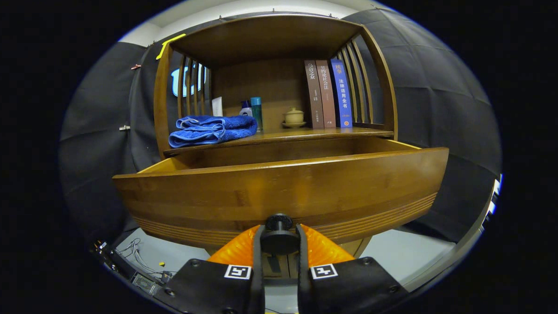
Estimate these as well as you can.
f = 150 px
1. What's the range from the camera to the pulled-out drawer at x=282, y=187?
13.2 centimeters.
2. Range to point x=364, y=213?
14.0 centimeters.
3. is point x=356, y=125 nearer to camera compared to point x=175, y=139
No.
